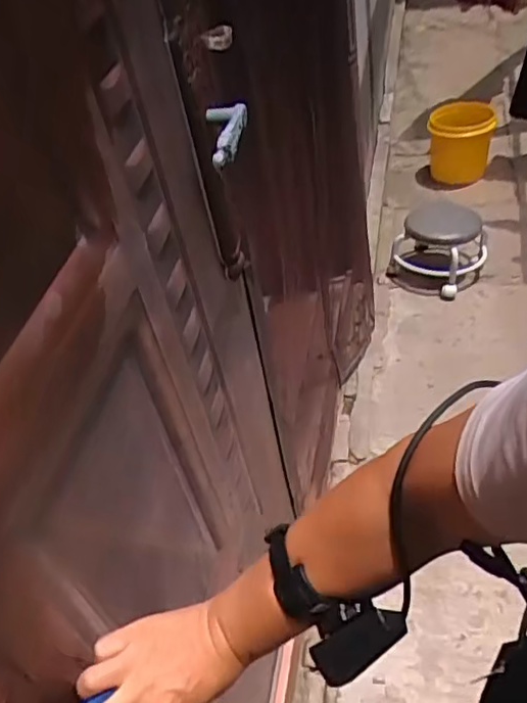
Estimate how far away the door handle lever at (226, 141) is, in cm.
65.1
